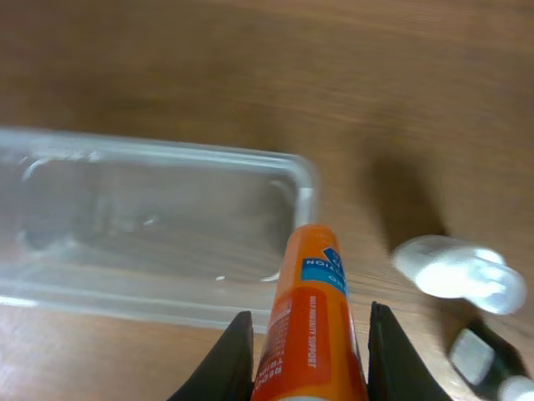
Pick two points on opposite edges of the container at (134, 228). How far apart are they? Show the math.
Actual span ≈ 18.2 cm
Opposite edges: (114, 314), (130, 139)
Span in the image = sqrt((130 - 114)^2 + (314 - 139)^2) = 176 px
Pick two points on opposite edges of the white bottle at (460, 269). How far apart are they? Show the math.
Actual span ≈ 4.1 cm
Opposite edges: (453, 298), (468, 243)
Span in the image = sqrt((468 - 453)^2 + (298 - 243)^2) = 57 px
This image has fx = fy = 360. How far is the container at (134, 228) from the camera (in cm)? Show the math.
Depth = focal length * actual span / span in the image = 360 * 18.2 / 176 = 37.2 cm
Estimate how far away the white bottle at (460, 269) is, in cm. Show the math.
Depth = focal length * actual span / span in the image = 360 * 4.1 / 57 = 25.9 cm
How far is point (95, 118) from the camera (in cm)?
37.4
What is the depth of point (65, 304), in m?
0.375
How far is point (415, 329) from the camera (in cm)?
35.8
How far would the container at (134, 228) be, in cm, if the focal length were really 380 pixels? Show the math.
Depth = focal length * actual span / span in the image = 380 * 18.2 / 176 = 39.3 cm
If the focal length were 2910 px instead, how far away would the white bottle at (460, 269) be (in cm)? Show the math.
Depth = focal length * actual span / span in the image = 2910 * 4.1 / 57 = 209.3 cm
